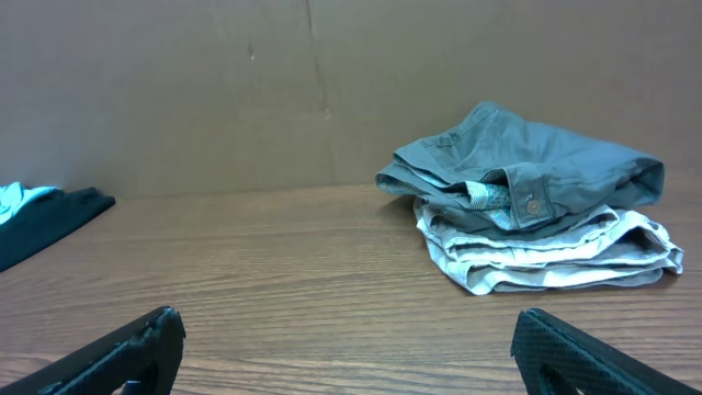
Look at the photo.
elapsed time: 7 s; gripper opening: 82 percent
Range to the brown cardboard wall seen at [221, 88]? Tell me briefly.
Answer: Depth: 58.4 centimeters.
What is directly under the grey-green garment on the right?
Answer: A folded white and grey cloth item
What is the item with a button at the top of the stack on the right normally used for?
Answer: It is normally worn as clothing.
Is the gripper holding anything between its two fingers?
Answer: No, there is nothing between the gripper's fingers.
Tell me the distance from the camera to the surface at [290, 58]. Answer in a sentence.
Answer: Its depth is about 55.2 centimeters.
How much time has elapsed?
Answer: The elapsed time is 7 s.
